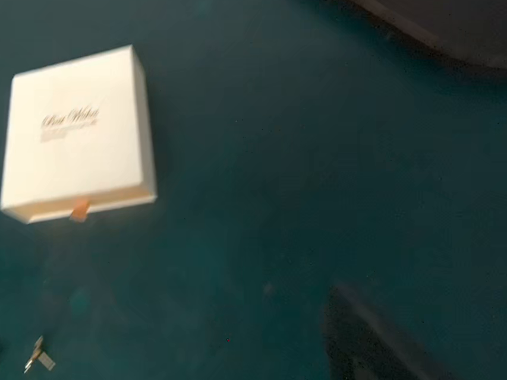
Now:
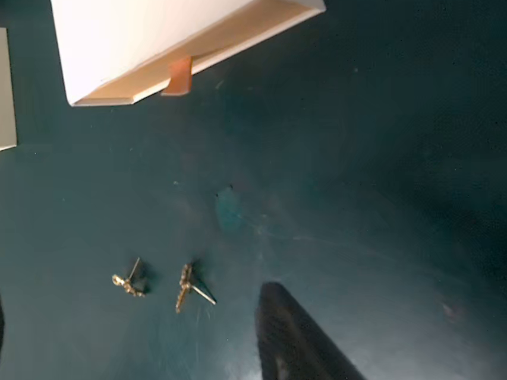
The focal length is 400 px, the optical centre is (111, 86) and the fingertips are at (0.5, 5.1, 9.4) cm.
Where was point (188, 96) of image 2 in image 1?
[80, 224]
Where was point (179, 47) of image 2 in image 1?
[86, 194]
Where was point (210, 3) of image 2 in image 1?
[111, 178]
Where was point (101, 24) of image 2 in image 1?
[42, 166]
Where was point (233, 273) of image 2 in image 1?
[71, 345]
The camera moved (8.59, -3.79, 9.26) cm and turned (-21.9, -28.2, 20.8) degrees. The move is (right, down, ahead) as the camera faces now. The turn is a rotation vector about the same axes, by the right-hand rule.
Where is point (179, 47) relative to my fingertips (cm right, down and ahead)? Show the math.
Match in image 1: (86, 194)
Lens distortion: small
Corrected for the turn = (86, 194) rotated by (21.9, 28.2, -20.8) degrees = (306, 5)
Disparity in x = 306 - 179 = 127 px
Pixels from centre = 306 - 111 = 195 px
Depth = (focal length · move right - pixels from centre · move ahead) / disparity = (400 · 8.59 - 195 · 9.26) / 127 = (3436 - 1805.7) / 127 = 1630.3 / 127 = 12.8 cm
Right of the camera = (x - centre x) · depth / focal length = (179 - 111) · 12.8 / 400 = 2.2 cm
Down from the camera = (y - centre y) · depth / focal length = (47 - 86) · 12.8 / 400 = -1.2 cm
Offset = (right, down, depth) - fingertips = (2.2, -1.2, 12.8) - (0.5, 5.1, 9.4) = (1.7, -6.3, 3.4) cm
Between the fingers? no
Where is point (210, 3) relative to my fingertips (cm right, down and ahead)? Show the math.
Match in image 1: (111, 178)
Lens distortion: small
Corrected for the turn = (111, 178) rotated by (21.9, 28.2, -20.8) degrees = (331, -22)
Disparity in x = 331 - 210 = 121 px
Pixels from centre = 331 - 111 = 220 px
Depth = (focal length · move right - pixels from centre · move ahead) / disparity = (400 · 8.59 - 220 · 9.26) / 121 = (3436 - 2037.2) / 121 = 1398.8 / 121 = 11.6 cm
Right of the camera ≈ 2.9 cm
Down from the camera ≈ -2.2 cm
Offset = (right, down, depth) - fingertips = (2.9, -2.2, 11.6) - (0.5, 5.1, 9.4) = (2.4, -7.3, 2.2) cm
Between the fingers? no
